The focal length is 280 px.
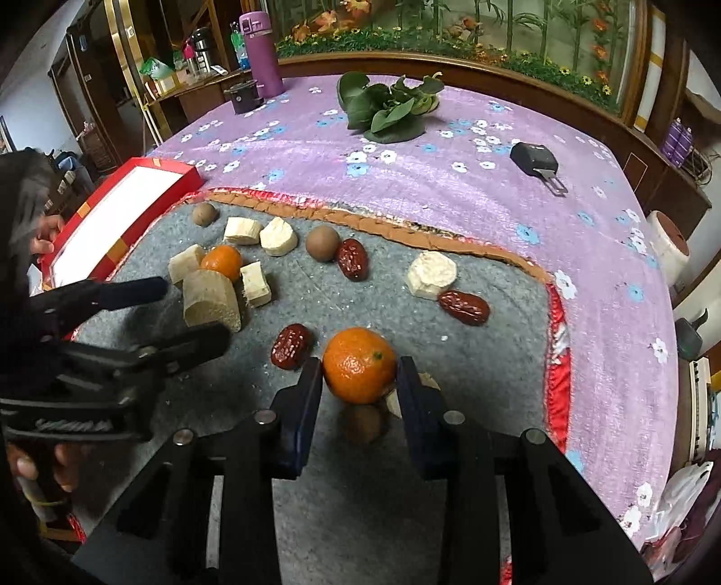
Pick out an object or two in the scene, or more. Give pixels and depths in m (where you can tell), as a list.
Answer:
- desk [450,198]: 0.228 m
- grey felt mat [487,351]: 0.148 m
- flat red box [121,216]

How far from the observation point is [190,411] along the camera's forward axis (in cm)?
14.0

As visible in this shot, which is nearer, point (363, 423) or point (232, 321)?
point (363, 423)

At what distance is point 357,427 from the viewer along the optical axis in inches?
4.97

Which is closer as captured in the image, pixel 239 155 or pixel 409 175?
pixel 409 175

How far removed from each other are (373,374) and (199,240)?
20.2cm

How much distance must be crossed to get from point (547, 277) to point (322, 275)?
0.16 meters

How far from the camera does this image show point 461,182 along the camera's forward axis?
23.3 centimetres

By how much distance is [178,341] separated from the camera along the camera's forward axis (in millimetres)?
103

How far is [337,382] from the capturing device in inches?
4.36

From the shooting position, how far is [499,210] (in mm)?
215

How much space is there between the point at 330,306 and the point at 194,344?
0.09m

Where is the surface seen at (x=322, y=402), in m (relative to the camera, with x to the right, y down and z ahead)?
(-0.019, 0.058, 0.142)

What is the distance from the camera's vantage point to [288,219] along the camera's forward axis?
8.51 inches

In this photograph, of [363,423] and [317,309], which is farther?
[317,309]

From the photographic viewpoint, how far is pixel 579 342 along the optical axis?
147 millimetres

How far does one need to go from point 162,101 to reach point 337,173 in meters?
2.19

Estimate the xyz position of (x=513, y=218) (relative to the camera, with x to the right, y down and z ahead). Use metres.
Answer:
(0.137, -0.068, 0.209)
